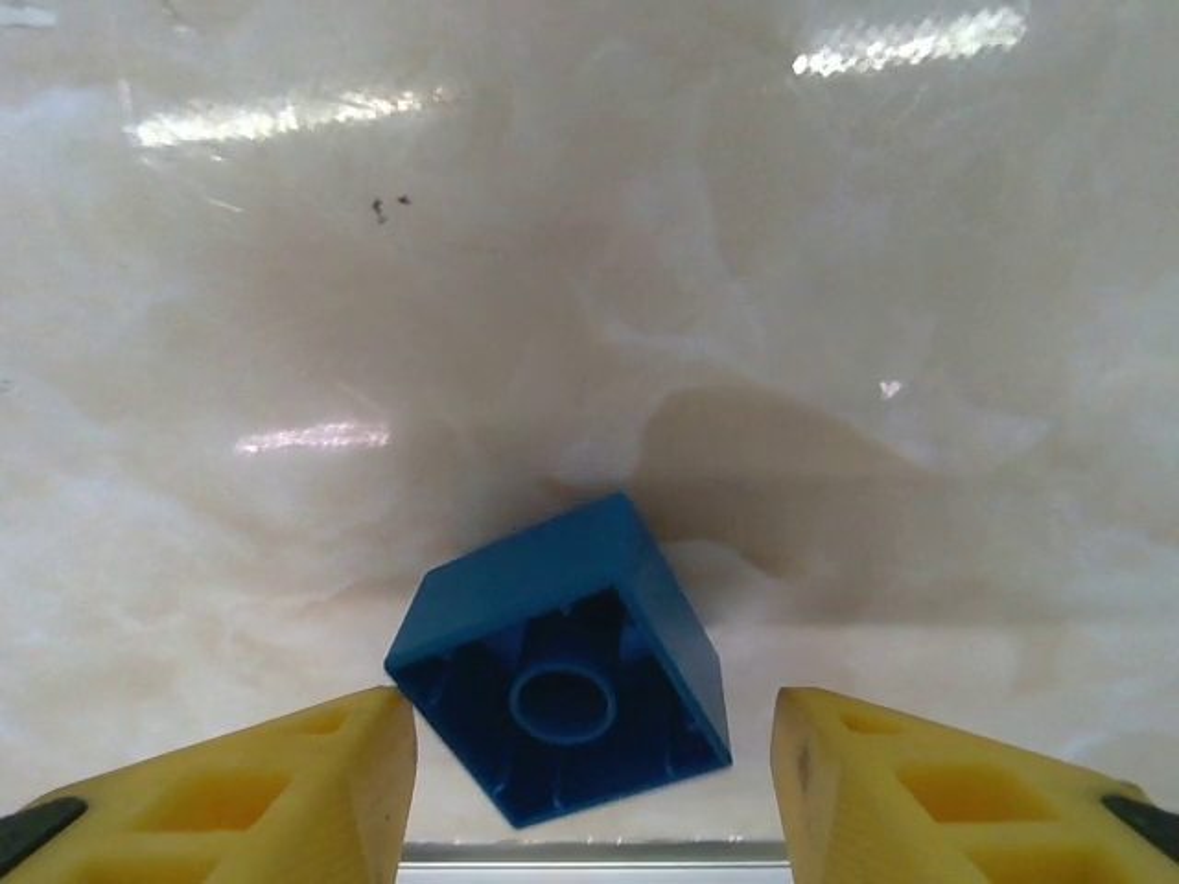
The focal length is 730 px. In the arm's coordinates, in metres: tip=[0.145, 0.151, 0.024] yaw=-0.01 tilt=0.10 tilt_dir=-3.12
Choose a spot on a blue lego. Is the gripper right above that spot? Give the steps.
Blue lego: at (562, 687)
Going straight down, the gripper lands at: (594, 723)
Offset right in the picture ≈ -0.004 m
Offset up in the picture ≈ 0.006 m
Picture right, in the arm's axes = (cos(yaw), sin(yaw)) = (cos(-0.01), sin(-0.01)) = (1.000, -0.010)
Picture up, in the arm's axes = (-sin(yaw), cos(yaw)) = (0.010, 1.000)
Move = offset right × picture right + offset up × picture up = -0.004 × (1.000, -0.010) + 0.006 × (0.010, 1.000) = (-0.004, 0.006) m
New position = tip + move = (0.145, 0.151) + (-0.004, 0.006) = (0.141, 0.157) m
Length of the move = √((-0.004)² + 0.006²) = 0.007 m
Lined up (within 0.02 m)? 0.007 < 0.02, so yes
